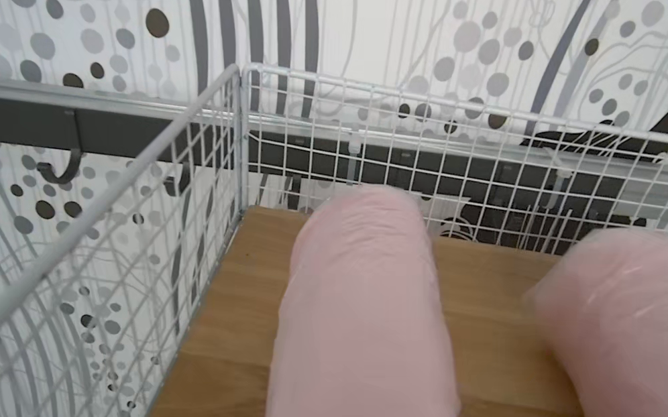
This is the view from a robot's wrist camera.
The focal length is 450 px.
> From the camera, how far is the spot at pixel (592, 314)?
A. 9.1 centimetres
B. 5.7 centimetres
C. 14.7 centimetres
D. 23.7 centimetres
C
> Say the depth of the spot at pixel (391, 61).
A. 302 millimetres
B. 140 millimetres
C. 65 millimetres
A
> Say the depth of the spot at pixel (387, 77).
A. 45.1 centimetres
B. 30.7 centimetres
B
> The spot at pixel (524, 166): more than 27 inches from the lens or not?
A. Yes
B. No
B
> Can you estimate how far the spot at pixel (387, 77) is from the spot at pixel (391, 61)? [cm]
1.0 centimetres
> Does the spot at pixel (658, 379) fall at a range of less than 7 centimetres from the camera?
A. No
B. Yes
A
